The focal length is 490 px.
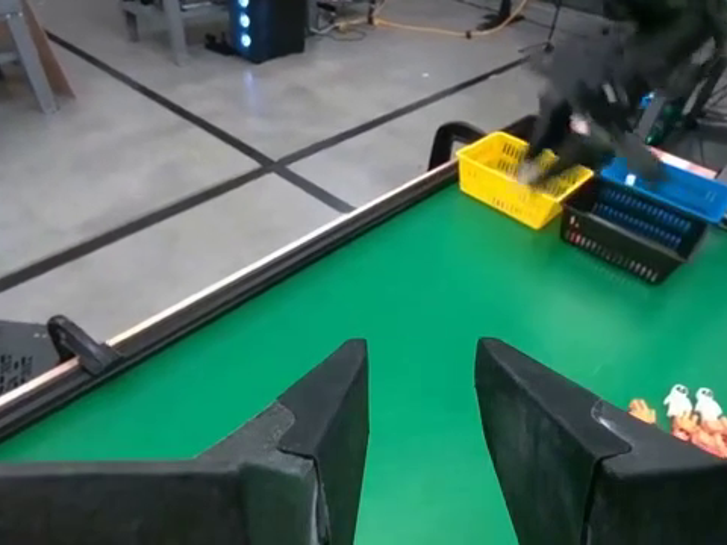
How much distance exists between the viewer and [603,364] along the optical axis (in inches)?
19.08

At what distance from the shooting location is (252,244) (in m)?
2.173

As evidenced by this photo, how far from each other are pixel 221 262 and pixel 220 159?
91.6 cm

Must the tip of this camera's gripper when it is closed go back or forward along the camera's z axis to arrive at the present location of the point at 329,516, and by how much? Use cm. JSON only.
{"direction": "back", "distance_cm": 4.3}

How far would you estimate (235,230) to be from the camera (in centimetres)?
223.6

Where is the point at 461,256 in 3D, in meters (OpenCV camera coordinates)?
(0.120, -0.019, 0.599)

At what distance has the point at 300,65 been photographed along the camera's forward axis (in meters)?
3.933

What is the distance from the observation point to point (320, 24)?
15.888 ft

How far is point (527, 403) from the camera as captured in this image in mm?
76

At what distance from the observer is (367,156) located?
9.400ft

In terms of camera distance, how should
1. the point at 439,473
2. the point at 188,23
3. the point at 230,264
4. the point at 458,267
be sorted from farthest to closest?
the point at 188,23 > the point at 230,264 > the point at 458,267 > the point at 439,473

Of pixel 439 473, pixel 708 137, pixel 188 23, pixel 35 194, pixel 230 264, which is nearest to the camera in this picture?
pixel 439 473

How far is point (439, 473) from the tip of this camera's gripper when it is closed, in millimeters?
315

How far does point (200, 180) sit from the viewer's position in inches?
100.64

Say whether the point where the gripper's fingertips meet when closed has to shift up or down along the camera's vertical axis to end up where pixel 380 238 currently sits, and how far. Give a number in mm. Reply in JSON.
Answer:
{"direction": "up", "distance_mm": 62}

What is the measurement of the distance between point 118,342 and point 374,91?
351.0cm

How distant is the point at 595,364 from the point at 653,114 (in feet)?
7.794

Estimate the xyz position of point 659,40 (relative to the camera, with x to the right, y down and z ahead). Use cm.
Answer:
(24.5, -19.2, 39.8)

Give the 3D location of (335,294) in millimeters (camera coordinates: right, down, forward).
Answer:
(-30, 24, 531)

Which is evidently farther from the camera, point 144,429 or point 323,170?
point 323,170

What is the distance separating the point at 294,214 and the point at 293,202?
0.357 feet

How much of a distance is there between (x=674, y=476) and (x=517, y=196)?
637 millimetres

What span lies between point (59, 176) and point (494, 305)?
2.637m

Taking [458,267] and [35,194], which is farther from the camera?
[35,194]

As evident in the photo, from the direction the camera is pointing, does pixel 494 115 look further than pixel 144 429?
Yes

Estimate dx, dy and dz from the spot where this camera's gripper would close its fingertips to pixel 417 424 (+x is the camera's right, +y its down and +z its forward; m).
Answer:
(0.033, 0.110, 0.309)

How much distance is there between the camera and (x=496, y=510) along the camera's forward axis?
0.367m
